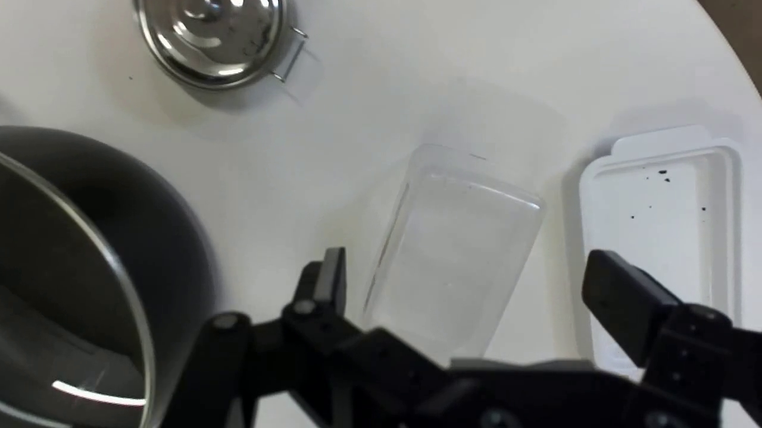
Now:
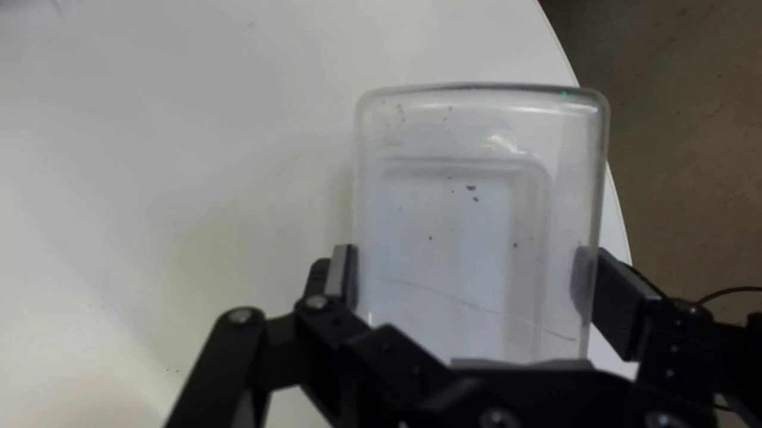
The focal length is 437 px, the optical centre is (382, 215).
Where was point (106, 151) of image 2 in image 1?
[349, 203]
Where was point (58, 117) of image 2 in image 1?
[306, 186]
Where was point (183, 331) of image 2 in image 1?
[433, 325]
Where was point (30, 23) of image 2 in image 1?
[269, 117]
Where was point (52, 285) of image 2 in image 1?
hidden
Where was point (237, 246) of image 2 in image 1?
[467, 254]
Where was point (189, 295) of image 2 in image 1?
[434, 298]
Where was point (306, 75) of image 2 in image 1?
[506, 110]
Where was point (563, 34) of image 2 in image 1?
out of view
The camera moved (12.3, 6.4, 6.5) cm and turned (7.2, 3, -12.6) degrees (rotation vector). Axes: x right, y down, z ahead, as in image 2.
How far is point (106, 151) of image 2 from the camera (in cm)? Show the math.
Match in image 1: (349, 203)
Lens distortion: small
Without the rotation = (349, 203) rotated by (-7.2, -3, 12.6) degrees = (323, 248)
Disparity in x = 323 - 106 = 217 px
Pixels from centre = 323 - 382 = -59 px
Depth = (focal length · move right - pixels from centre · move ahead) / disparity = (437 · 12.3 - (-59) · 6.5) / 217 = (5375.1 - (-383.5)) / 217 = 5758.6 / 217 = 26.5 cm
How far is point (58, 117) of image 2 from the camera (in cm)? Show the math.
Match in image 1: (306, 186)
Lens distortion: small
Without the rotation = (306, 186) rotated by (-7.2, -3, 12.6) degrees = (285, 222)
Disparity in x = 285 - 58 = 227 px
Pixels from centre = 285 - 382 = -97 px
Depth = (focal length · move right - pixels from centre · move ahead) / disparity = (437 · 12.3 - (-97) · 6.5) / 227 = (5375.1 - (-630.5)) / 227 = 6005.6 / 227 = 26.5 cm
